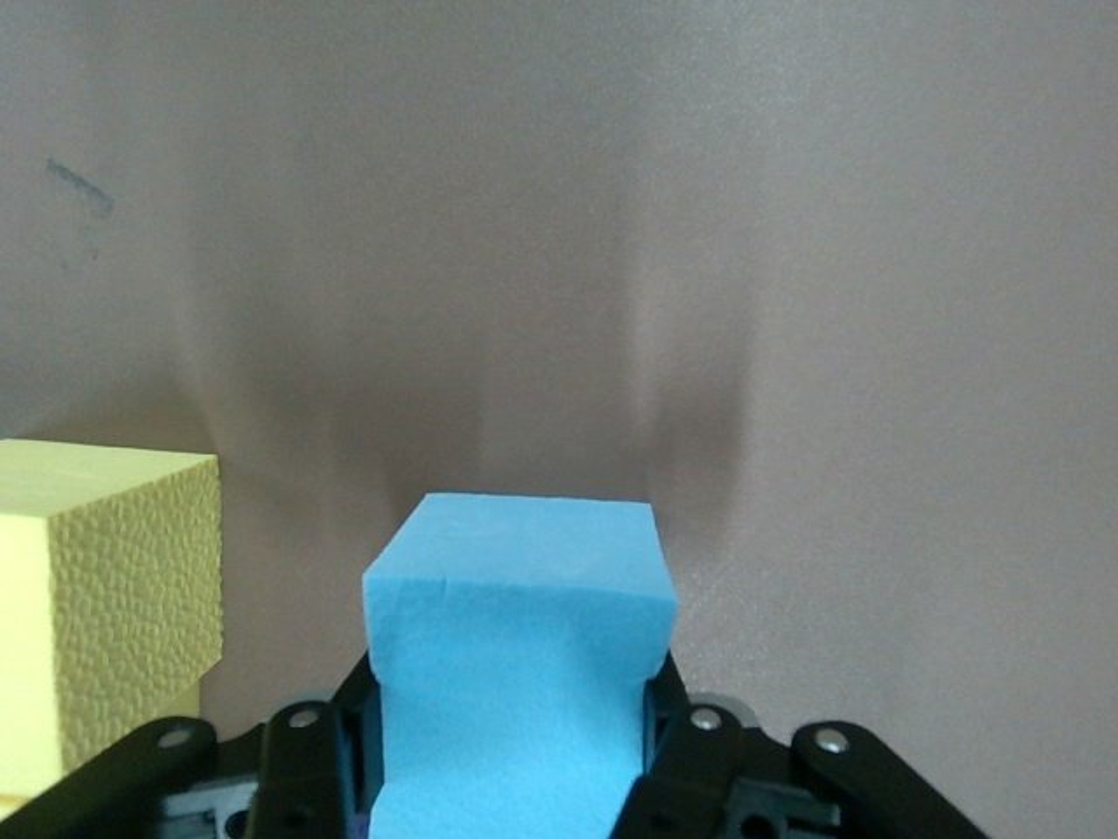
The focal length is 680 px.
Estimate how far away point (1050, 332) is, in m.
0.168
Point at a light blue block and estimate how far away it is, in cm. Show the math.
Position in the image: (521, 612)
Edges: (372, 666), (659, 666)
Size in pixels = 659 - 372 = 287 px
True size ≈ 5.5 cm
Distance = focal length × true size / size in pixels = 680 × 5.5 / 287 = 13.0 cm
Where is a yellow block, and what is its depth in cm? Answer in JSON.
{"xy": [110, 532], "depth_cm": 14.6}
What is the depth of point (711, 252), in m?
0.169
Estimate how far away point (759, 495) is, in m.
0.178
